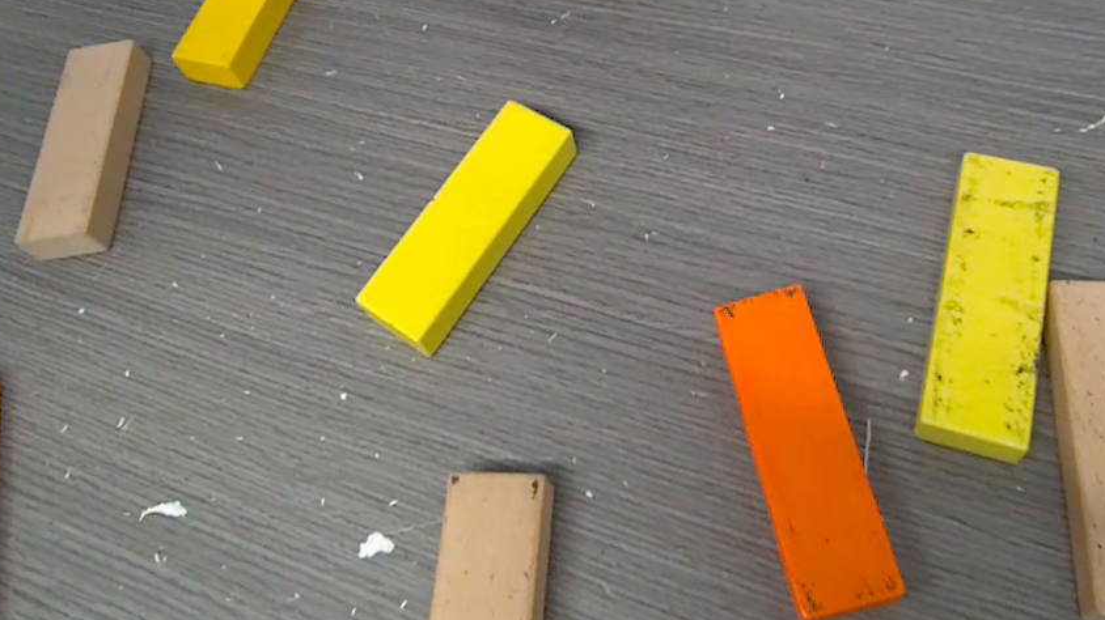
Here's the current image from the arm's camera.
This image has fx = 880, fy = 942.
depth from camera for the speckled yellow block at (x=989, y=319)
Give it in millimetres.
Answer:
about 259 mm
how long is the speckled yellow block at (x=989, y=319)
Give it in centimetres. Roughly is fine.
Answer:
about 9 cm
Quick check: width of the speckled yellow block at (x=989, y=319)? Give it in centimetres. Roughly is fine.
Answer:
about 3 cm
